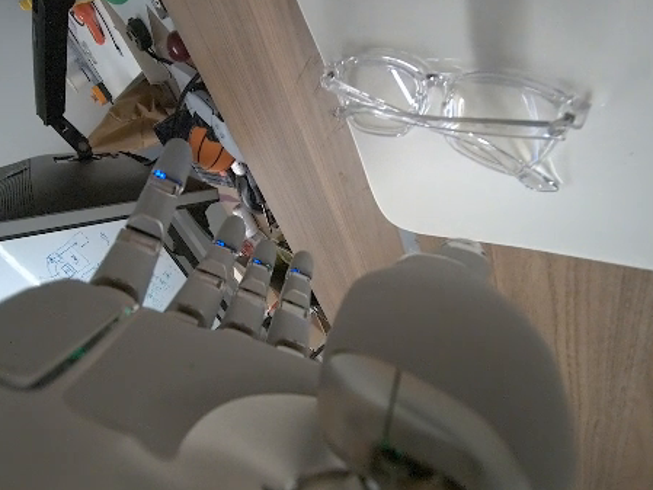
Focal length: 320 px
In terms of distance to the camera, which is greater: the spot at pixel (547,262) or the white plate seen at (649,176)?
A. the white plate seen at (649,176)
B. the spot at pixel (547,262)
B
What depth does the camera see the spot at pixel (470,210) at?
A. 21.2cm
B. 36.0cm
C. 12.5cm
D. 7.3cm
A
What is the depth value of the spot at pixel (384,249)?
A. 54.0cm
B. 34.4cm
B
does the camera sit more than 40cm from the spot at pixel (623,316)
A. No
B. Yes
A
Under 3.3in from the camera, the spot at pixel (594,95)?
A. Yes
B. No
B
